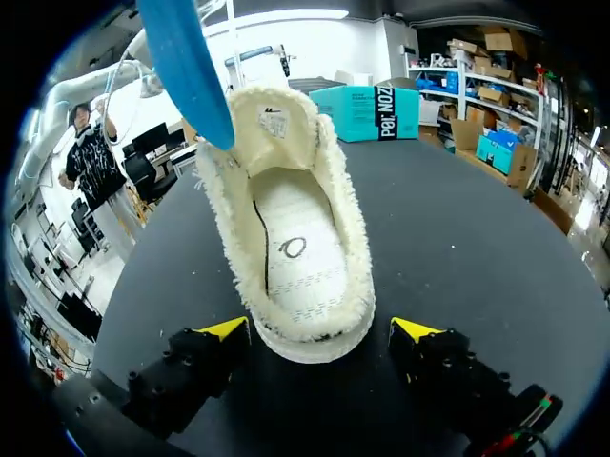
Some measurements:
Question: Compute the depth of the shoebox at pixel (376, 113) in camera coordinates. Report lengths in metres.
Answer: About 0.391 m from the camera.

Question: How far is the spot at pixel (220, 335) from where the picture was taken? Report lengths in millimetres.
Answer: I'd estimate 74 mm.

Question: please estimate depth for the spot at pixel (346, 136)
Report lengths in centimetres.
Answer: That's 42.3 cm.

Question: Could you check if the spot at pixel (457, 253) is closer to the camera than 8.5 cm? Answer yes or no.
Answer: No

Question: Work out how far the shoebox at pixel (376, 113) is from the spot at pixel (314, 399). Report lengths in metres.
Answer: Roughly 0.520 m in a straight line.

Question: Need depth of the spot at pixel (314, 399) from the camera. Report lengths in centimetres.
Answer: 8.6 cm, roughly.

